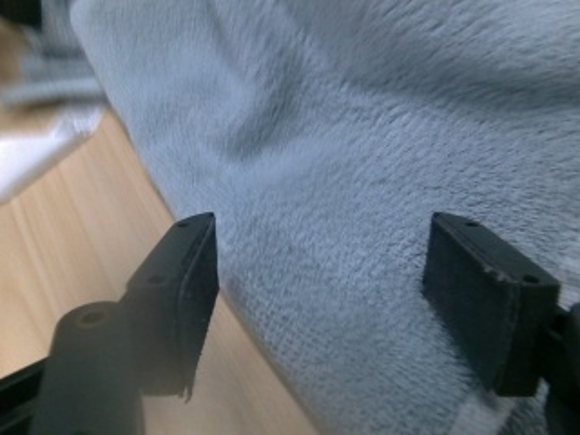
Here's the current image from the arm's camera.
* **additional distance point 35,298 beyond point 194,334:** 0.069 meters.
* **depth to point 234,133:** 0.142 meters.
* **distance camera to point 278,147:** 0.134 meters.
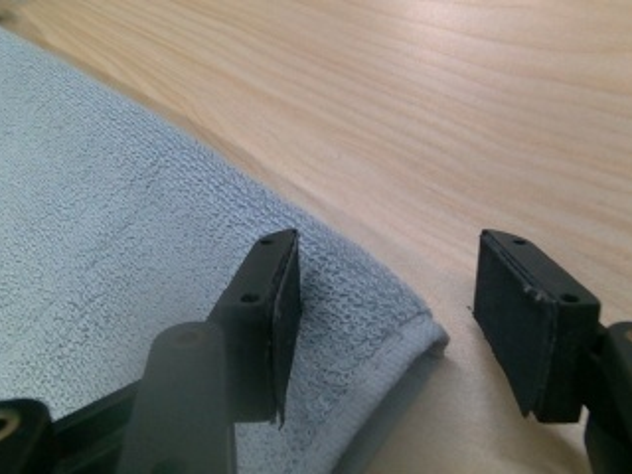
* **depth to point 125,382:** 0.117 meters.
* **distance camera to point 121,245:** 0.153 meters.
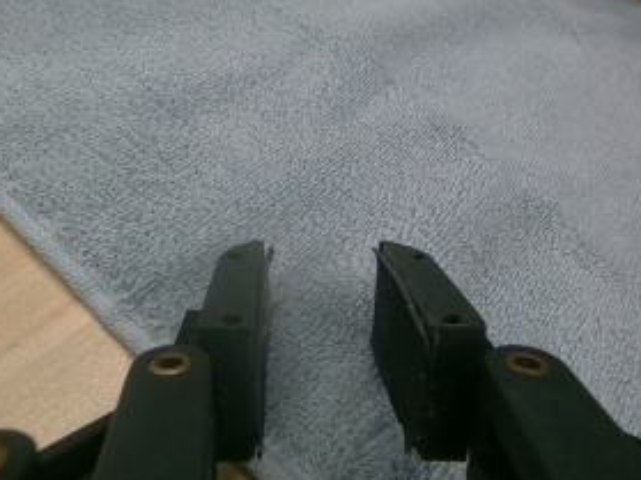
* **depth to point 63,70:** 0.131 meters.
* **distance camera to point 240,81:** 0.160 meters.
